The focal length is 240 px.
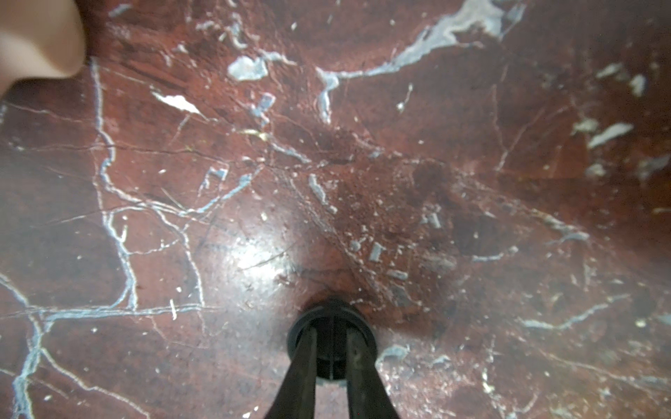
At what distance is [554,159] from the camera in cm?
7.8

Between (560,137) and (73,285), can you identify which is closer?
(560,137)

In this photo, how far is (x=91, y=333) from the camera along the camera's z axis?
4.28 inches

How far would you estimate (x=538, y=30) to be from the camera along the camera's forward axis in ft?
0.231

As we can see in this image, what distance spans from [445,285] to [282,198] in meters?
0.069

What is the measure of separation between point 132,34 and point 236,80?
0.037m

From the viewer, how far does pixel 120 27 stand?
0.258ft

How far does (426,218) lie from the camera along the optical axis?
8.5cm

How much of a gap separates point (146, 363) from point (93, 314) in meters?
0.032

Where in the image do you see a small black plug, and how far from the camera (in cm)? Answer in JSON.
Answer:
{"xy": [332, 319], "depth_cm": 9.5}

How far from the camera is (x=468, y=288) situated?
0.296ft

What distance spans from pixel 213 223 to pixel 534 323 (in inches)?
5.13

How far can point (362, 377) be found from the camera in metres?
0.069

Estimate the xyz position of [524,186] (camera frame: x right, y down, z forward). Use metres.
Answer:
(0.067, -0.006, 0.081)

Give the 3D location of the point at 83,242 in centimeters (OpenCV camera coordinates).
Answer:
(-10.3, 1.4, 9.8)

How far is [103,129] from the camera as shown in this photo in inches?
3.41

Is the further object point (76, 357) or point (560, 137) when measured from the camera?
point (76, 357)
